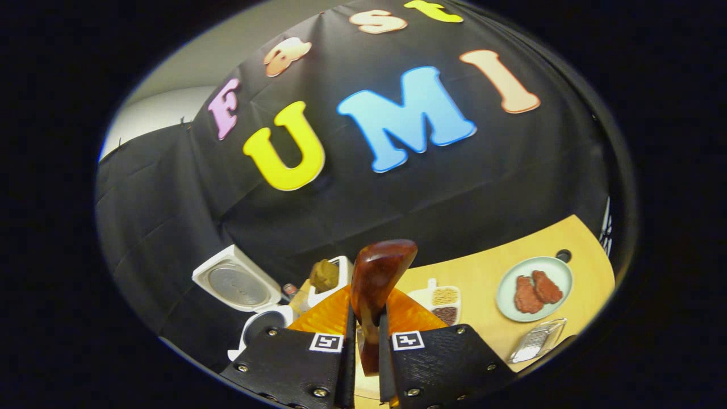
<question>Please report the distance between the lens and pixel (484, 140). In centimeters, please.</question>
<answer>41.9</answer>
<question>camera distance: pixel (438, 309) less than pixel (285, 170)? Write 1 for yes and 0 for no.</question>
<answer>1</answer>
<question>Range to pixel (229, 190)? In centimeters, please.</question>
<answer>68.9</answer>
<question>If I'm looking through this camera, how far away is pixel (310, 238)? In centimeters, please.</question>
<answer>69.5</answer>
<question>distance camera pixel (414, 96)
In centimeters, please.</question>
<answer>42.1</answer>
<question>Taking depth into account, what's the distance between pixel (414, 96) and pixel (484, 140)? In centimeters, please.</question>
<answer>25.0</answer>
<question>Please estimate how far pixel (285, 170) lies from pixel (310, 238). In centimeters, please.</question>
<answer>31.6</answer>
<question>What's the as-the-crow-flies distance from pixel (438, 309) to pixel (229, 190)? In centimeters, please.</question>
<answer>96.4</answer>
